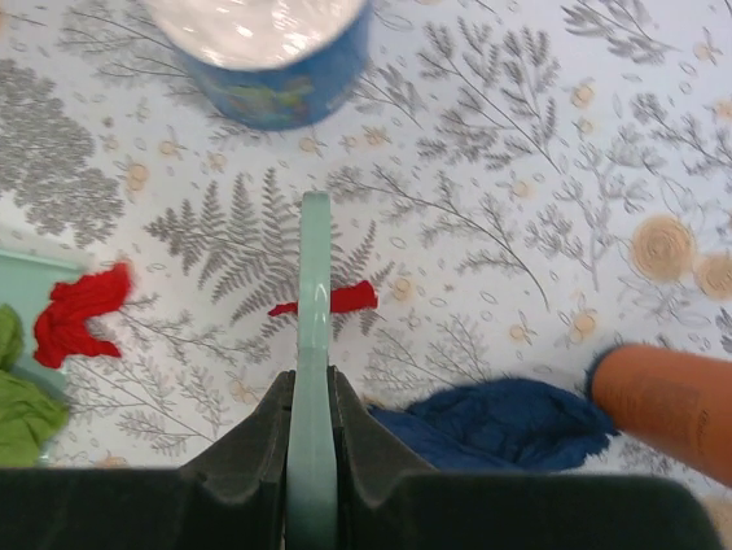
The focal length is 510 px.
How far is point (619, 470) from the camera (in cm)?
32.6
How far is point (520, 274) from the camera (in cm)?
31.9
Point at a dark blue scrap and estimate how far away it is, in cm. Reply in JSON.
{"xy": [508, 424], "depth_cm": 31.4}
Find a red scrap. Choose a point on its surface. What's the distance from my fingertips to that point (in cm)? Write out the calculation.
Where the fingertips would meet: at (313, 382), depth ≈ 14.9 cm
Red scrap: at (97, 295), depth ≈ 32.3 cm
Forward = object depth - fingertip depth = 32.3 - 14.9 = 17.4 cm
Right of the fingertips ≈ -13.9 cm
Down from the fingertips ≈ -3.3 cm
Straight-line distance = sqrt(forward^2 + right^2 + down^2) = sqrt(17.4^2 + (-13.9)^2 + (-3.3)^2) = 22.5 cm
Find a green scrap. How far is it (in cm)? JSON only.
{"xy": [1, 418], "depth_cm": 31.4}
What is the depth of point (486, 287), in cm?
32.0
